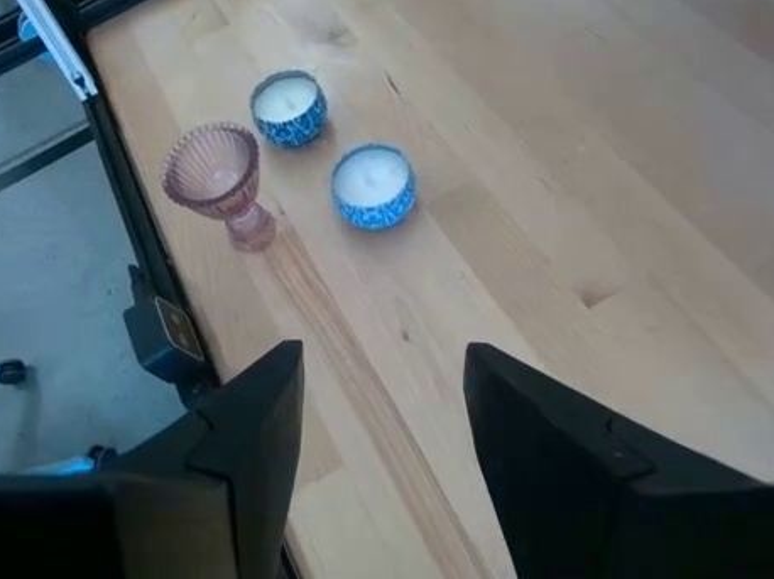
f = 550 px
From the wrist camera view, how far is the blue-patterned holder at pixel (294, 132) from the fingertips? 14.4 in.
